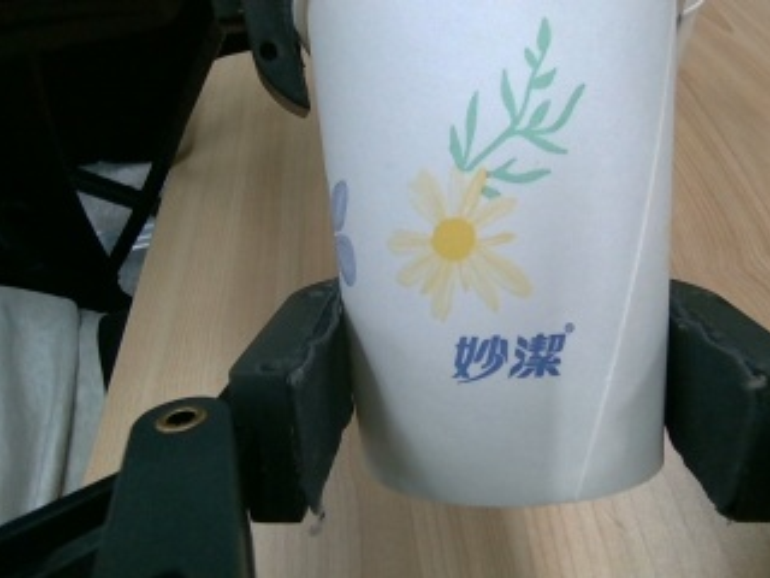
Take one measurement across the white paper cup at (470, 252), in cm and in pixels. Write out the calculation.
Real size ≈ 4.8 cm
Edge pixels: (338, 252), (667, 252)
Size in pixels = 667 - 338 = 329 px
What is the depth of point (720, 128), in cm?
30.7
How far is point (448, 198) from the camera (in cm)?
6.6
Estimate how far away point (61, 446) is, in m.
0.249
